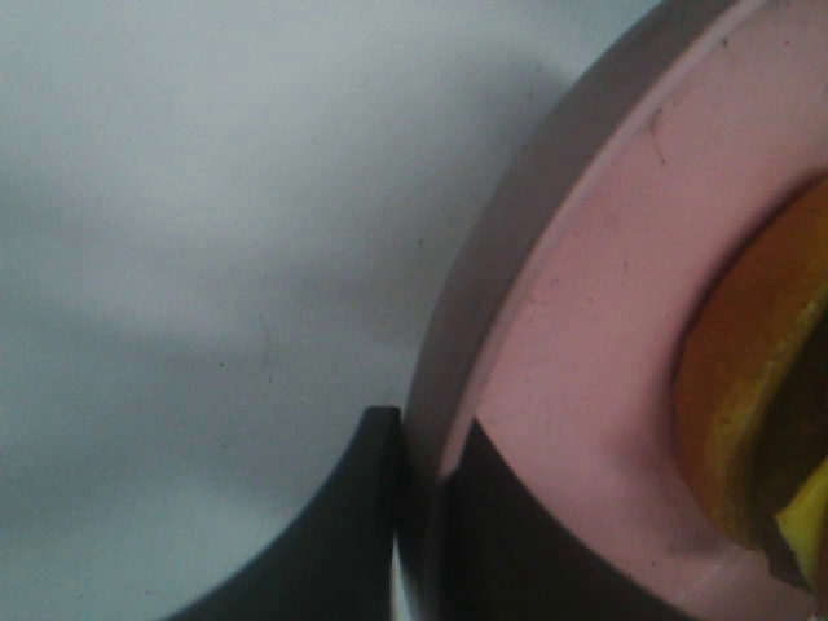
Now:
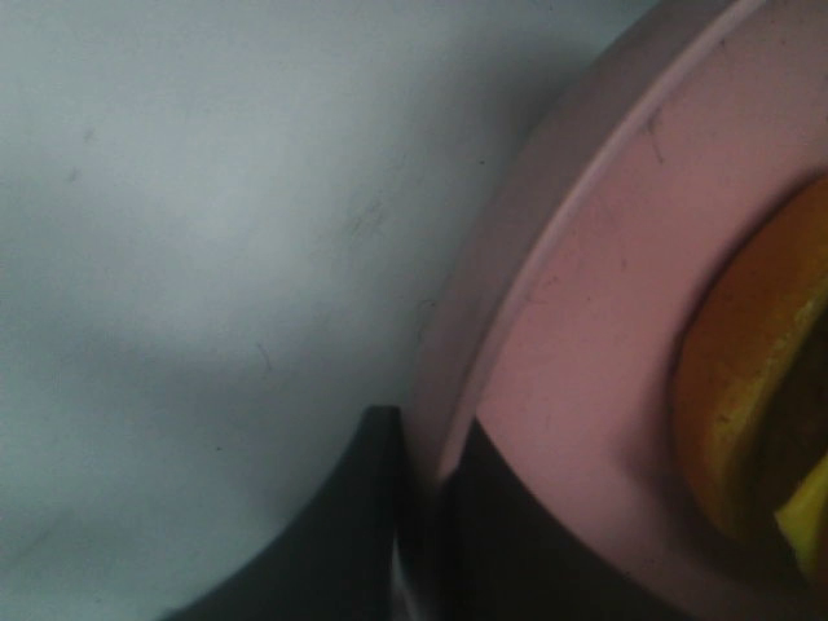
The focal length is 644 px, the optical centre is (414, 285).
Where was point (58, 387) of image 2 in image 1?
hidden
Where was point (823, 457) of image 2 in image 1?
moved
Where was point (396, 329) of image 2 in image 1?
hidden
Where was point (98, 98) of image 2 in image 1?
[556, 22]
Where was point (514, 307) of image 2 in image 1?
moved
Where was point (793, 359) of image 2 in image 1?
moved
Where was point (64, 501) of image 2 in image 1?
hidden
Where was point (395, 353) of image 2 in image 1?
hidden
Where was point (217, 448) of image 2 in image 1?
hidden
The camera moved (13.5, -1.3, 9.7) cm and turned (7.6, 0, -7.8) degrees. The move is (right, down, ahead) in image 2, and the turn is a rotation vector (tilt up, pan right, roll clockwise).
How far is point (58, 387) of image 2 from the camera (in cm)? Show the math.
Match in image 1: hidden, so can't triangulate
Estimated depth ≈ 16.7 cm
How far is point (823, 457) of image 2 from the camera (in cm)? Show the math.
Match in image 1: it moved, so can't triangulate
Estimated depth ≈ 11.8 cm
